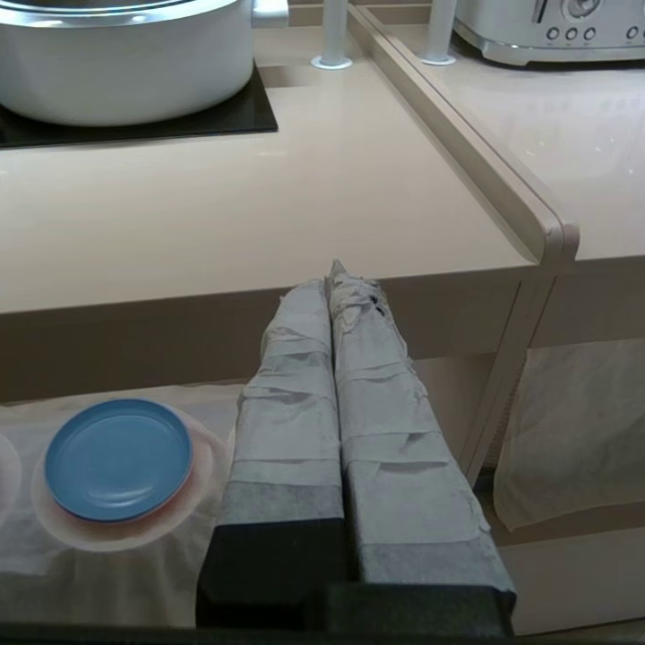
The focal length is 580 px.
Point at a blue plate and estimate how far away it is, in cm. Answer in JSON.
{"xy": [117, 464], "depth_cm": 77.1}
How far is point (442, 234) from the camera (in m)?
0.459
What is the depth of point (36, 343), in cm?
40.7
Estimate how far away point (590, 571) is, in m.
0.870
